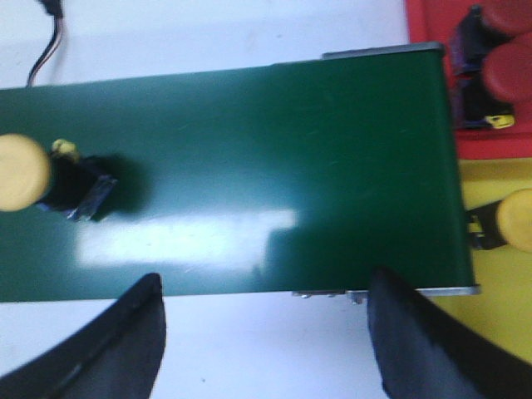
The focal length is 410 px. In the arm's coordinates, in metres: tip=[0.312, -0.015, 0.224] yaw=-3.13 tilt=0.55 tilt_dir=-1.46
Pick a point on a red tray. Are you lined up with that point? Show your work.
Red tray: pixel (433, 18)
Going straight down, the gripper lands at: (287, 284)
Error right in the picture ≈ 0.123 m
Error up in the picture ≈ 0.205 m
Picture right, in the arm's axes = (cos(yaw), sin(yaw)) = (cos(-3.13), sin(-3.13)) = (-1.000, -0.012)
Picture up, in the arm's axes = (-sin(yaw), cos(yaw)) = (0.012, -1.000)
Move = error right · picture right + error up · picture up = 0.123 · (-1.000, -0.012) + 0.205 · (0.012, -1.000) = (-0.121, -0.206) m
Goal = tip + move = (0.312, -0.015) + (-0.121, -0.206) = (0.191, -0.221) m
Distance to move = √((-0.121)² + (-0.206)²) = 0.239 m
Lined up (within 0.02 m)? 0.239 ≥ 0.02, so no
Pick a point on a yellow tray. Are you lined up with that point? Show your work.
Yellow tray: pixel (497, 313)
Going straight down, the gripper lands at: (287, 284)
Error right in the picture ≈ 0.152 m
Error up in the picture ≈ -0.026 m
Picture right, in the arm's axes = (cos(yaw), sin(yaw)) = (cos(-3.13), sin(-3.13)) = (-1.000, -0.012)
Picture up, in the arm's axes = (-sin(yaw), cos(yaw)) = (0.012, -1.000)
Move = error right · picture right + error up · picture up = 0.152 · (-1.000, -0.012) + (-0.026) · (0.012, -1.000) = (-0.152, 0.024) m
Goal = tip + move = (0.312, -0.015) + (-0.152, 0.024) = (0.160, 0.009) m
Distance to move = √((-0.152)² + 0.024²) = 0.154 m
Lined up (within 0.02 m)? 0.154 ≥ 0.02, so no
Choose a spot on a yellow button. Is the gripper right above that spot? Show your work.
Yellow button: pixel (25, 161)
Going straight down, the gripper lands at: (287, 284)
Error right in the picture ≈ -0.122 m
Error up in the picture ≈ 0.064 m
Picture right, in the arm's axes = (cos(yaw), sin(yaw)) = (cos(-3.13), sin(-3.13)) = (-1.000, -0.012)
Picture up, in the arm's axes = (-sin(yaw), cos(yaw)) = (0.012, -1.000)
Move = error right · picture right + error up · picture up = -0.122 · (-1.000, -0.012) + 0.064 · (0.012, -1.000) = (0.123, -0.063) m
Goal = tip + move = (0.312, -0.015) + (0.123, -0.063) = (0.435, -0.078) m
Distance to move = √(0.123² + (-0.063)²) = 0.138 m
Lined up (within 0.02 m)? 0.138 ≥ 0.02, so no
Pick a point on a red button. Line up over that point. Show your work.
Red button: pixel (507, 70)
Going straight down, the gripper lands at: (287, 284)
Error right in the picture ≈ 0.138 m
Error up in the picture ≈ 0.125 m
Picture right, in the arm's axes = (cos(yaw), sin(yaw)) = (cos(-3.13), sin(-3.13)) = (-1.000, -0.012)
Picture up, in the arm's axes = (-sin(yaw), cos(yaw)) = (0.012, -1.000)
Move = error right · picture right + error up · picture up = 0.138 · (-1.000, -0.012) + 0.125 · (0.012, -1.000) = (-0.137, -0.127) m
Goal = tip + move = (0.312, -0.015) + (-0.137, -0.127) = (0.175, -0.142) m
Distance to move = √((-0.137)² + (-0.127)²) = 0.187 m
Lined up before moving (within 0.02 m)? 0.187 ≥ 0.02, so no
